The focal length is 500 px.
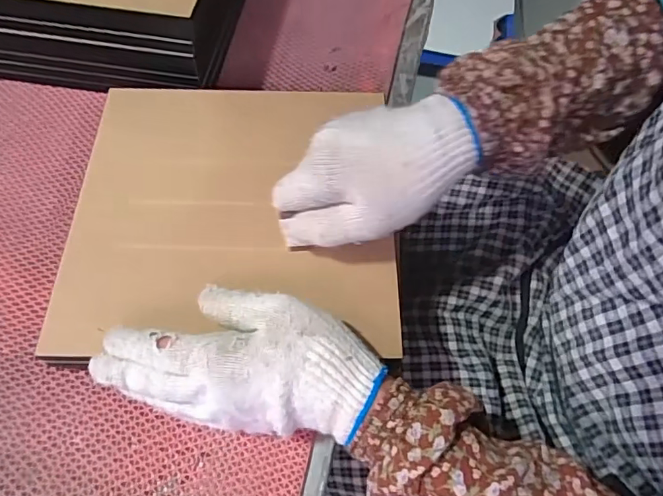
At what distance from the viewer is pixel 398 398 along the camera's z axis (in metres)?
0.290

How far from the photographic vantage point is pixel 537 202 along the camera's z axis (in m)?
0.516

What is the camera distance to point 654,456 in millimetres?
286

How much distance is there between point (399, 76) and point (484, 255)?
20.1cm

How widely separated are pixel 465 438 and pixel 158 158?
30.9 centimetres

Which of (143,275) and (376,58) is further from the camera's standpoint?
(376,58)

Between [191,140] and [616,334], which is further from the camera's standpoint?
[191,140]

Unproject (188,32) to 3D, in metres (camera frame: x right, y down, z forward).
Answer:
(-0.118, -0.178, 0.414)

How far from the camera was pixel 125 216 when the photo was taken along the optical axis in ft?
1.253

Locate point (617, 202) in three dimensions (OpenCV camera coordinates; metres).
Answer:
(0.164, -0.026, 0.287)

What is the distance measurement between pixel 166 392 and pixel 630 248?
0.286 meters

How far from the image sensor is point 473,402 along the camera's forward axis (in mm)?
299

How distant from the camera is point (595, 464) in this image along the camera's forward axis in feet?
1.162

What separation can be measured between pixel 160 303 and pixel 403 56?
1.157 feet

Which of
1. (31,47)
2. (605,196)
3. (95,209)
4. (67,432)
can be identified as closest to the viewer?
(605,196)

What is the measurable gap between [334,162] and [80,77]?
0.303m

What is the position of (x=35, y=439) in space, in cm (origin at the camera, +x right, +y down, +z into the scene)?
(-20.2, 13.1, 34.1)

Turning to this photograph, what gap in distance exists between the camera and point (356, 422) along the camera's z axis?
0.291 m

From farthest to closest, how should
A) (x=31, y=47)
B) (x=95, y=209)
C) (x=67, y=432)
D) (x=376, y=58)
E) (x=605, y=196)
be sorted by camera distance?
(x=376, y=58) → (x=31, y=47) → (x=95, y=209) → (x=67, y=432) → (x=605, y=196)

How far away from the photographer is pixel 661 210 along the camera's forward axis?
0.796ft

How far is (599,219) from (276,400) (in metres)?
0.222

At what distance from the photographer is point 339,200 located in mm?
326

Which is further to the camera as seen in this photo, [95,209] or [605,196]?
[95,209]
